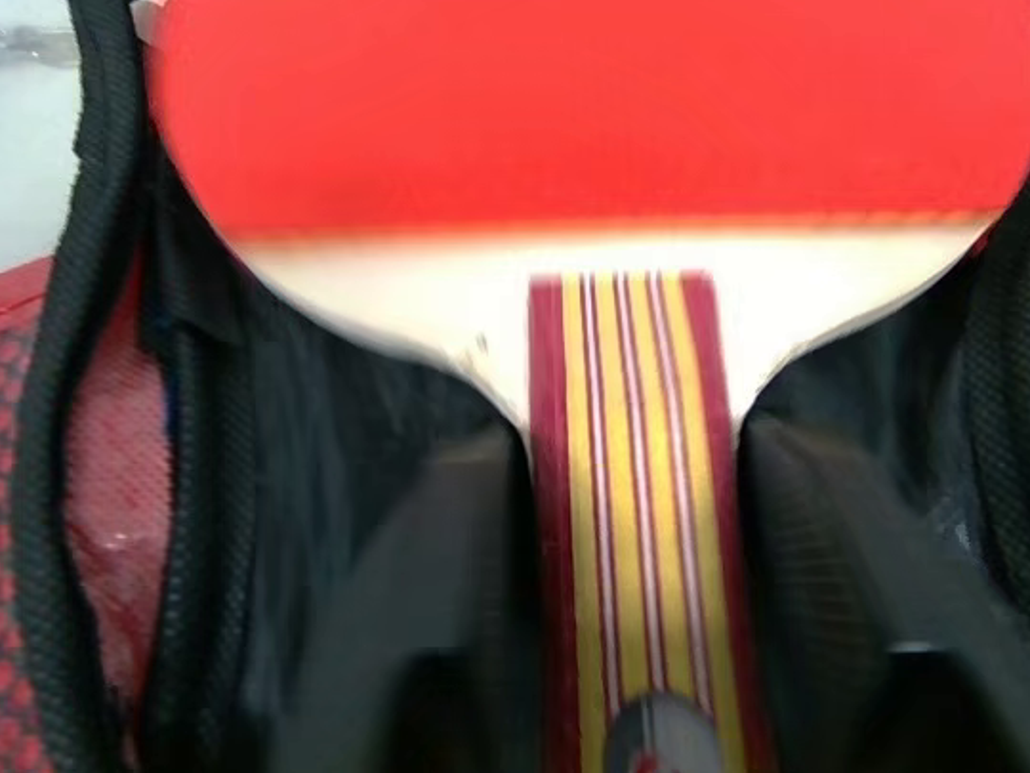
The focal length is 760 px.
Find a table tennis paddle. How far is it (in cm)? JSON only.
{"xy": [432, 113], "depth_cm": 10.9}
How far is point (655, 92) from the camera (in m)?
0.109
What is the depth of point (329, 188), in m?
0.106
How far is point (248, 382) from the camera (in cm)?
10.4
